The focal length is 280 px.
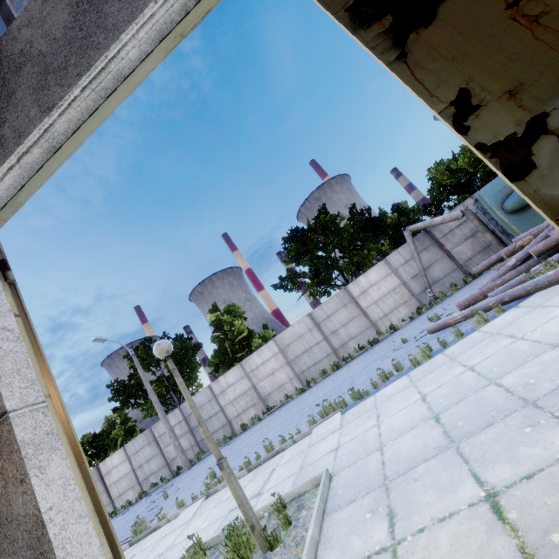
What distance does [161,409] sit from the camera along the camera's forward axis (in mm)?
19000

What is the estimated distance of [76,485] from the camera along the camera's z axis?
1631mm

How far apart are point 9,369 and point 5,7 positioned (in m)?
2.66

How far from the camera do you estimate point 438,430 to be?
13.1 ft

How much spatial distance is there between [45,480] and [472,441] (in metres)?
4.08

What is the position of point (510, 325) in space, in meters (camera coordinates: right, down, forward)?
(4.84, 0.96, 5.86)

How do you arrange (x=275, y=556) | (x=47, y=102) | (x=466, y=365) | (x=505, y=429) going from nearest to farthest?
(x=47, y=102) < (x=505, y=429) < (x=275, y=556) < (x=466, y=365)

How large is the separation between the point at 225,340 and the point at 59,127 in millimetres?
19444

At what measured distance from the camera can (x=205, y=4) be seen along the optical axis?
1707 mm

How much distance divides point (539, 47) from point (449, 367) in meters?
6.00

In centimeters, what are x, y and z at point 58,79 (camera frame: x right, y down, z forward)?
(-138, -125, 175)

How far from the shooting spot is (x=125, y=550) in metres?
9.06

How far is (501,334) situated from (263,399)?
15.4 m

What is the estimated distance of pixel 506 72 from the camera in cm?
122

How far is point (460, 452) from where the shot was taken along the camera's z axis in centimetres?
329

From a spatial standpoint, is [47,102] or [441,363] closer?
[47,102]

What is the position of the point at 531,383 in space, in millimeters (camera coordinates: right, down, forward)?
(3273, 1345, 3631)

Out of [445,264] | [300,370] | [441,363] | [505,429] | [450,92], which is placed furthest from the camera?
[300,370]

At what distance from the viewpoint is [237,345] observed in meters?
21.0

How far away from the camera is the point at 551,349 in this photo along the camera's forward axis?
4039 mm

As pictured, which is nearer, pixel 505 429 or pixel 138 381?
pixel 505 429

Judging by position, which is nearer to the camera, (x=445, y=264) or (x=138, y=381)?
(x=445, y=264)

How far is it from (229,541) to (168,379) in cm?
2645
